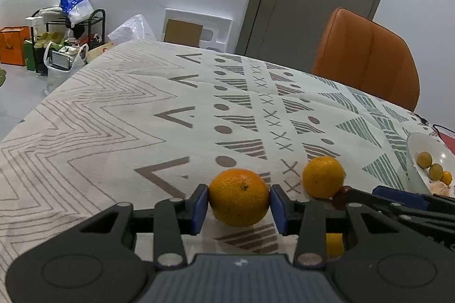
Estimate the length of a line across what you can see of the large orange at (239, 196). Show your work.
Real span ≈ 3.6 cm
Edge pixels: (239, 168), (239, 226)
Span in pixels = 226 - 168 = 58 px
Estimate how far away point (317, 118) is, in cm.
32.0
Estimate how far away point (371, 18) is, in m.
1.410
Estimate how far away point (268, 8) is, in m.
1.414
